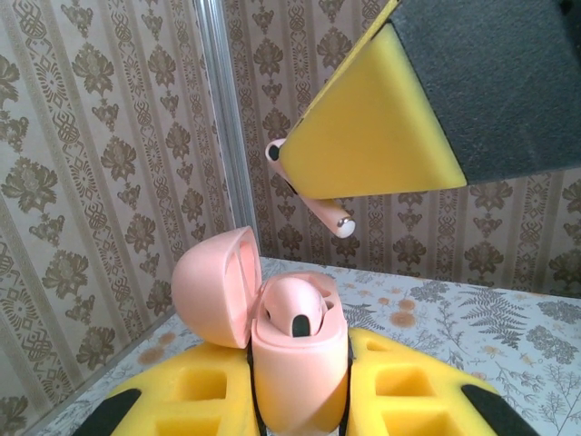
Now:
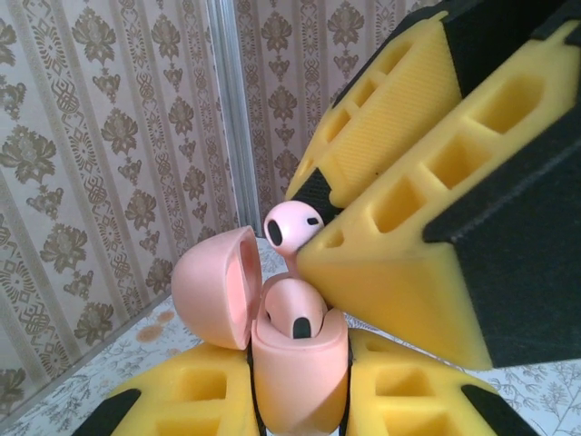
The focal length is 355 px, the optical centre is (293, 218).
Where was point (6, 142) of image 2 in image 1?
[10, 173]
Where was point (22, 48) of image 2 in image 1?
[25, 84]
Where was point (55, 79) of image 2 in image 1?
[56, 111]
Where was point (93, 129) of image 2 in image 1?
[92, 157]
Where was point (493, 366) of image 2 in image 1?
moved
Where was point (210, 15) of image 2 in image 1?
[204, 44]
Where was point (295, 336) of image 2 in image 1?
moved
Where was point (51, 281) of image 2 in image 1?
[53, 307]
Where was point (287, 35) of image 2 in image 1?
[278, 60]
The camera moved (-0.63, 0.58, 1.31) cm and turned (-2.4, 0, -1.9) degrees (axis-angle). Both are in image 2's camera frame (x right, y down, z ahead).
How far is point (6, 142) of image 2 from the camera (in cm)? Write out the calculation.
Match in image 1: (10, 173)
Lens distortion: small
With the camera's turn undone = (10, 173) rotated by (2.4, 0, 1.9) degrees = (10, 148)
Disparity in y = 148 - 142 = 6 px, too small to triangulate
Depth ≈ 42.3 cm
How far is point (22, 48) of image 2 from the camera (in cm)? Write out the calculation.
Match in image 1: (25, 84)
Lens distortion: small
With the camera's turn undone = (25, 84) rotated by (2.4, 0, 1.9) degrees = (25, 58)
Disparity in y = 58 - 48 = 10 px
Pixels from centre = 58 - 218 = -160 px
Depth = (focal length × move down - pixels from centre × move ahead) / disparity = (355 × 0.58 - (-160) × 1.31) / 10 = (205.9 - (-209.6)) / 10 = 415.5 / 10 = 41.5 cm
